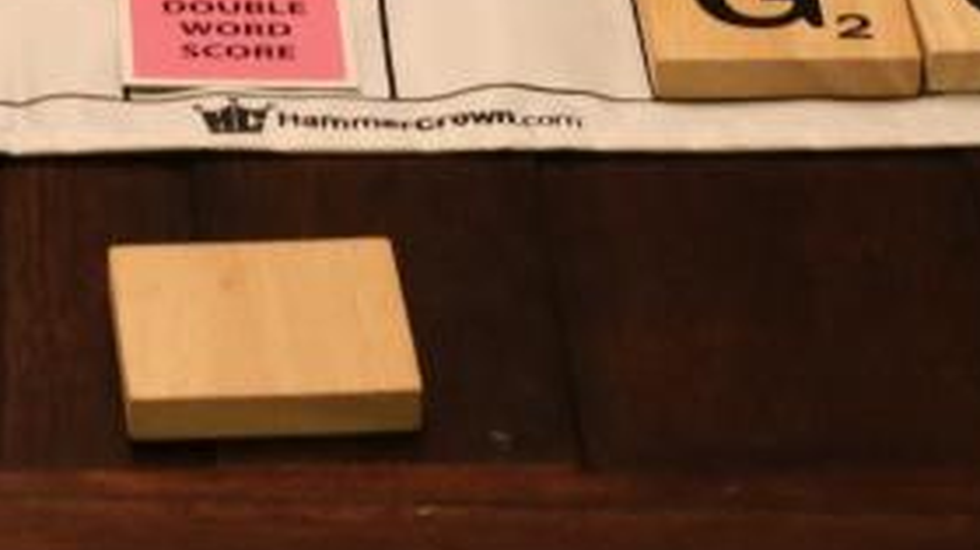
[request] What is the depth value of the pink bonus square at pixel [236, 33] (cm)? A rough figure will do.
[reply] 186 cm
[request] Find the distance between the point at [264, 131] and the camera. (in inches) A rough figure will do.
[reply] 72 in
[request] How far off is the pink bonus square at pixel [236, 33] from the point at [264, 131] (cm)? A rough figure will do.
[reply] 5 cm
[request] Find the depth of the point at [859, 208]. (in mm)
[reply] 1798 mm
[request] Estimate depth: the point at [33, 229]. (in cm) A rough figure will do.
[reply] 179 cm
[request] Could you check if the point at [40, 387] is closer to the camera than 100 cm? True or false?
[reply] false
